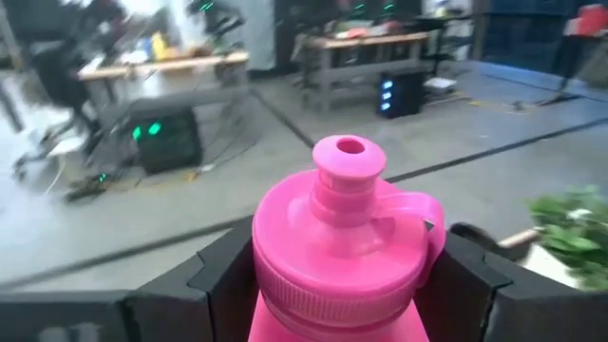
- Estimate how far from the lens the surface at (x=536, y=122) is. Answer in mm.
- It's roughly 3181 millimetres from the lens.
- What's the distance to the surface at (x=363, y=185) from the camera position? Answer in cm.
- Close to 7.1 centimetres.
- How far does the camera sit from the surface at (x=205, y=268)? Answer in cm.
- Roughly 6.6 centimetres from the viewpoint.
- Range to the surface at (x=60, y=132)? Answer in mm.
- About 2889 millimetres from the camera.
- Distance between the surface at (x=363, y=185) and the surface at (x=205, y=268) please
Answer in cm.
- They're about 3.9 centimetres apart.
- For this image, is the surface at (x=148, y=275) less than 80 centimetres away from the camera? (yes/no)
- no
